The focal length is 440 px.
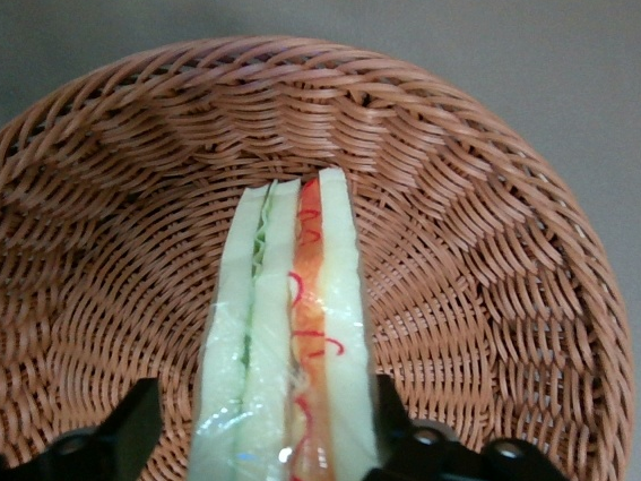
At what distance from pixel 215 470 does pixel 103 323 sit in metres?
0.106

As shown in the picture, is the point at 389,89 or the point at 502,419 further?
the point at 502,419

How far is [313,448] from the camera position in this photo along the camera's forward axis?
122 millimetres

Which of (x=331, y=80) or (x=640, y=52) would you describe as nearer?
(x=331, y=80)

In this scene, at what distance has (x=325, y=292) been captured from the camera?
0.147m

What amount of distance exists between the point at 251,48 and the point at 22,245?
0.400 ft

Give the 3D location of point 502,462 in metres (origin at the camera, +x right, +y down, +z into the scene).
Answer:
(0.041, 0.050, 0.099)

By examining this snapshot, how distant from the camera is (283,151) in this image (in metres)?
0.196

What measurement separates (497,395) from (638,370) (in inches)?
3.16

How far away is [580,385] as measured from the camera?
18.3 cm

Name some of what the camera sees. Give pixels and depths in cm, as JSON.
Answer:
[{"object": "sandwich", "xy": [283, 329], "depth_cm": 14.0}]

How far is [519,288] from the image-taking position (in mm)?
190

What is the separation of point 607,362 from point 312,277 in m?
0.122

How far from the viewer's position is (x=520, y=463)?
0.097m

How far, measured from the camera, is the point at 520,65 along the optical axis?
21.3 cm

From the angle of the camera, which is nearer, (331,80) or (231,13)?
(331,80)

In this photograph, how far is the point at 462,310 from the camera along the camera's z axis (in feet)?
0.687

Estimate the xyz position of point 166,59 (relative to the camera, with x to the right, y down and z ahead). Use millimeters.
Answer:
(-54, -64, 155)
